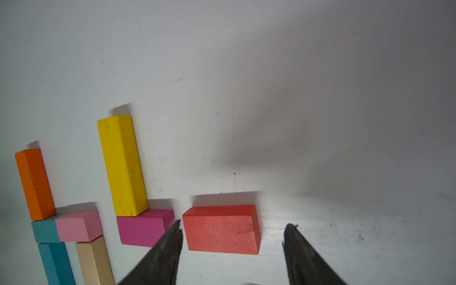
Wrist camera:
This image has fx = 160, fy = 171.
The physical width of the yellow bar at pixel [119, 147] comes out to 3 centimetres.
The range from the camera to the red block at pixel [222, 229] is 12 centimetres.
